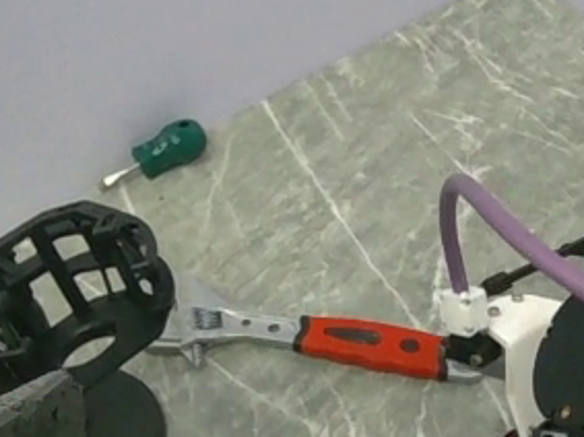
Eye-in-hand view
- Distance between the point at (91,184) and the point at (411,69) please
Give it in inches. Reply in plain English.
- About 12.3 in, straight-line.
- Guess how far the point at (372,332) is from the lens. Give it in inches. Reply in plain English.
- It's roughly 24.3 in from the lens.
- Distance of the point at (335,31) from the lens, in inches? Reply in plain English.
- Its depth is about 32.9 in.
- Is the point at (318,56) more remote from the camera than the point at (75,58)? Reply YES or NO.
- YES
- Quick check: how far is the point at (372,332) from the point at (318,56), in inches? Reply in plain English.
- Roughly 12.6 in.
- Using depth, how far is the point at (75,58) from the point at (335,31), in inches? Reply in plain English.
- About 10.1 in.
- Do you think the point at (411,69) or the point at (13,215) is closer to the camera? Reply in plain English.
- The point at (13,215) is the nearer one.
